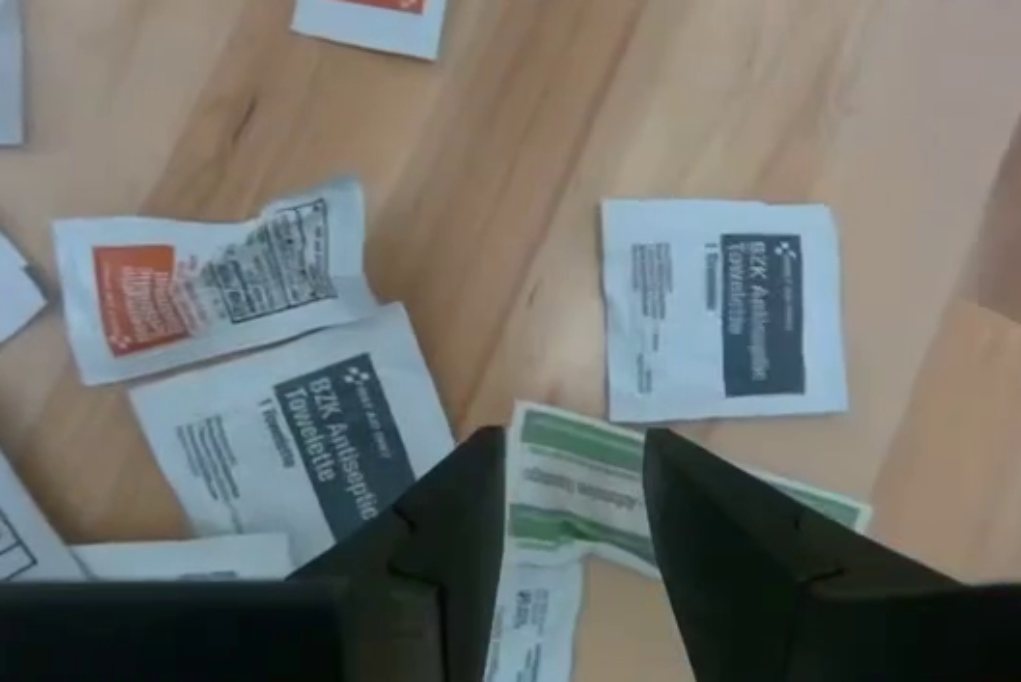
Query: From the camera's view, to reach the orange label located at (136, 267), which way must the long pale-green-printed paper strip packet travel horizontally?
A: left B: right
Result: A
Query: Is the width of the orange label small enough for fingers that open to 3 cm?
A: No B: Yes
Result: B
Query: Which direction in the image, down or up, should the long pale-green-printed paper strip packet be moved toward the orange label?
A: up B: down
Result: A
